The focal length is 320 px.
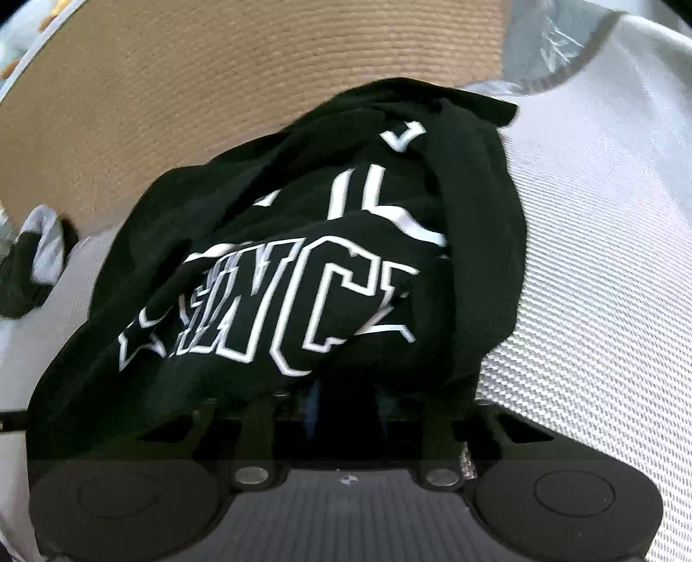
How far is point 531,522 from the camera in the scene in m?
0.036

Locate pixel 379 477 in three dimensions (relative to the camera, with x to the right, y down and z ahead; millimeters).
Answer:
(7, 33, 54)

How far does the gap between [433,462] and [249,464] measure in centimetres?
3.5

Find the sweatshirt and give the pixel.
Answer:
(302, 281)

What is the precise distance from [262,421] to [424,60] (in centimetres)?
34.8

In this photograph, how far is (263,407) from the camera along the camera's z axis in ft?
0.264

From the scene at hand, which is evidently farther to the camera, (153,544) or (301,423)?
(301,423)

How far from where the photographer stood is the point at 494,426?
69mm

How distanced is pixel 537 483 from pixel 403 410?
42mm

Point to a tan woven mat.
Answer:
[216, 87]

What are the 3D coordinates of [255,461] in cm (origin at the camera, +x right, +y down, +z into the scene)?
(-1.7, 3.2, 5.7)

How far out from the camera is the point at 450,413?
0.078 m

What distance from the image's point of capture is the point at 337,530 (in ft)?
0.133

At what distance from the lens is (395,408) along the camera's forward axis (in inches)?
3.32

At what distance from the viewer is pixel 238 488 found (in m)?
0.049

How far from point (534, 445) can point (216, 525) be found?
6.5 centimetres

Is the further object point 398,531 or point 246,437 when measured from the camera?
point 246,437

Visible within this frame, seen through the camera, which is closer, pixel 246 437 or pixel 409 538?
pixel 409 538

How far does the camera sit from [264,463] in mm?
56
